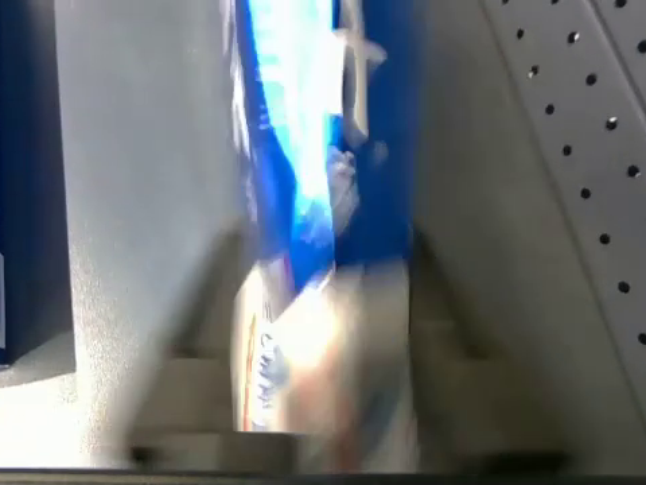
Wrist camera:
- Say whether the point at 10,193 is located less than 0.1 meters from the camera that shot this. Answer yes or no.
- No
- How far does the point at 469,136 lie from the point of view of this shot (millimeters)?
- 252 millimeters
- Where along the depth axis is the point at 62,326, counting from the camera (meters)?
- 0.14 meters
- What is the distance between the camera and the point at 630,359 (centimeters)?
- 23 centimeters
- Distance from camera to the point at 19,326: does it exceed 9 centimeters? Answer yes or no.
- Yes
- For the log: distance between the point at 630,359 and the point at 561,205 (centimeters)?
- 8 centimeters
